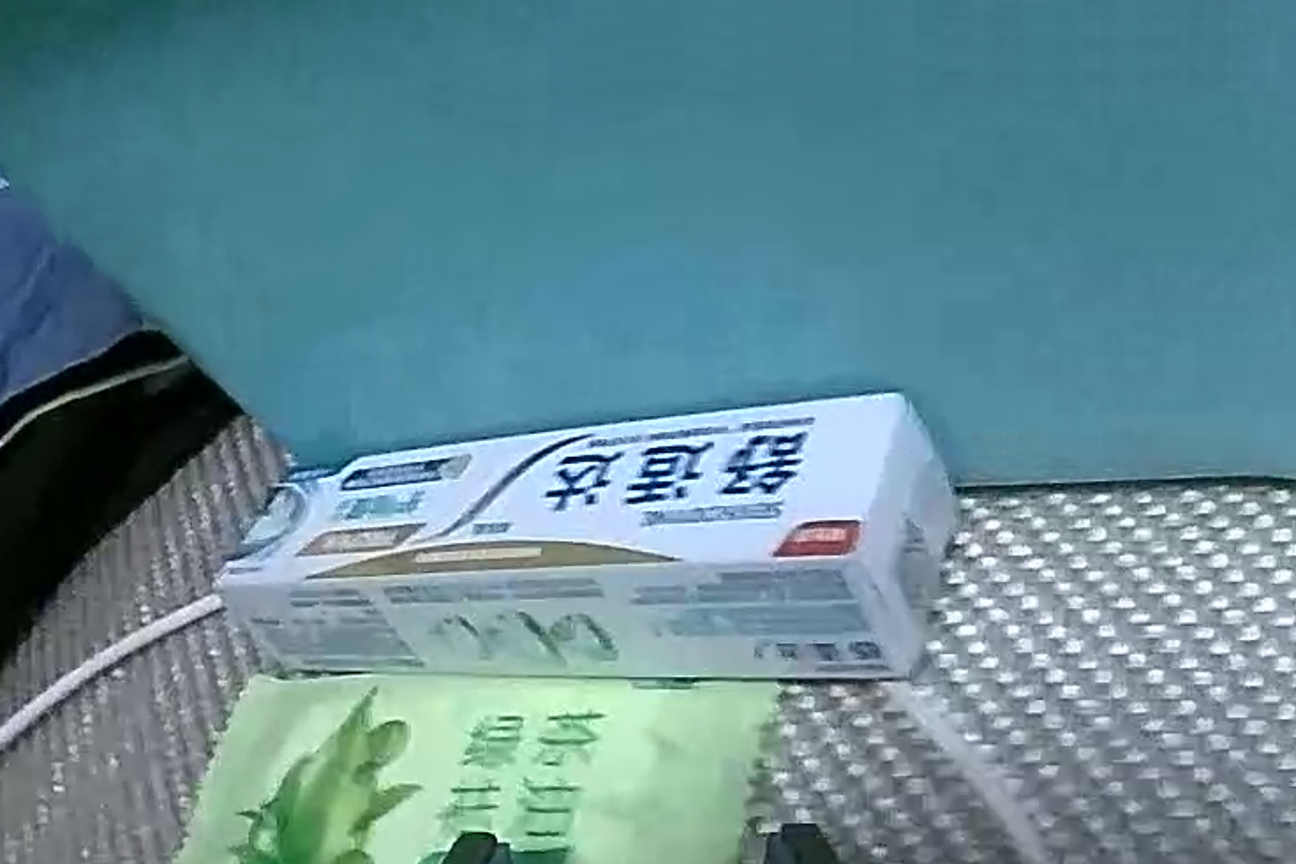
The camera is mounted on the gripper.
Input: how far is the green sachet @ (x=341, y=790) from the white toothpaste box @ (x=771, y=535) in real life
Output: 87 millimeters.
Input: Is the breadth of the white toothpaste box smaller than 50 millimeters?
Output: Yes.
